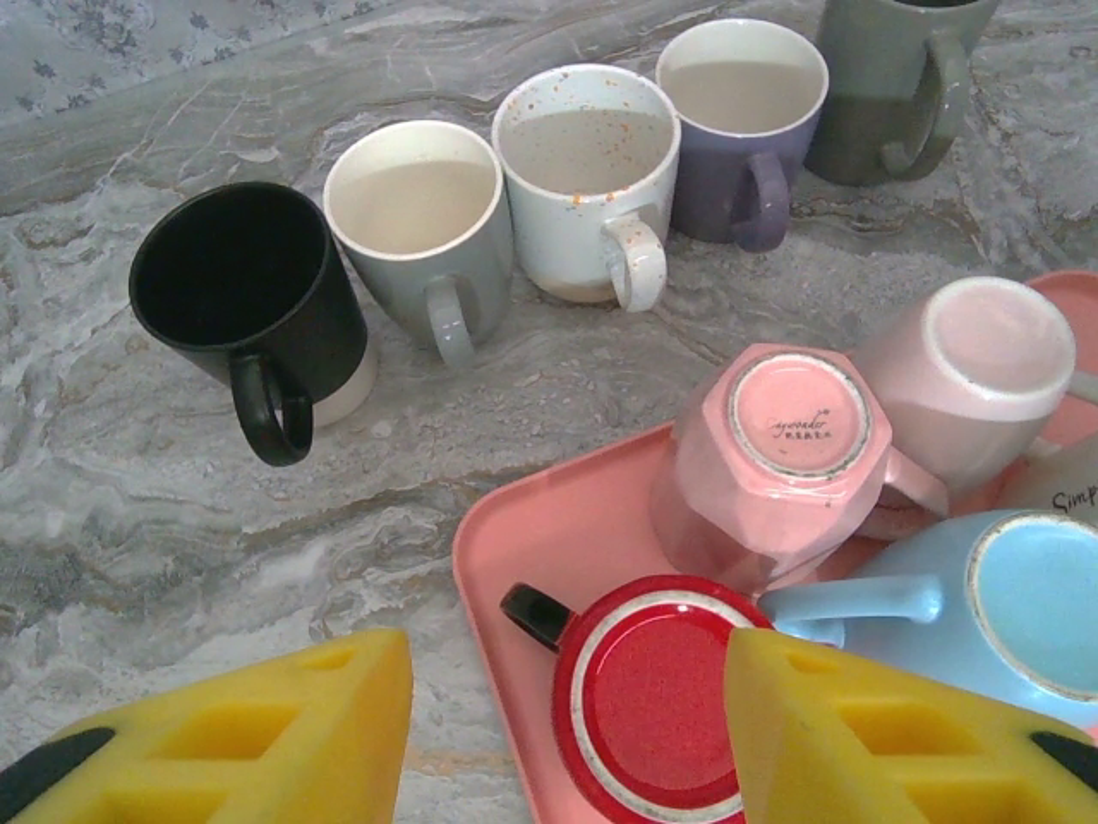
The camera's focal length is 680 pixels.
Which way, right or left, would the handle @ x=280, y=445 travel in the picture if someone kicked it straight at the red mug @ x=639, y=678?
a: right
b: left
=> a
Which direction, left or right, should a viewer glance to move from the handle @ x=280, y=445 over to the red mug @ x=639, y=678 in this picture?
a: right
b: left
=> a
For a time-of-flight sensor at the lens, would the black mug @ x=237, y=278 or the red mug @ x=639, y=678 return its echo later? Select the red mug @ x=639, y=678 or the black mug @ x=237, y=278.
a: the red mug
b: the black mug
=> b
Would the lens need a shorter focus distance for the red mug @ x=639, y=678 than for the black mug @ x=237, y=278?
a: yes
b: no
=> a
Going by the picture, should the black mug @ x=237, y=278 be shifted right or left to make it more off-centre?
a: right
b: left
=> b
In pixel coordinates where y counts downward from the top row, which of the black mug @ x=237, y=278 or the handle @ x=280, y=445 has the smaller y value?
a: the black mug
b: the handle
=> a
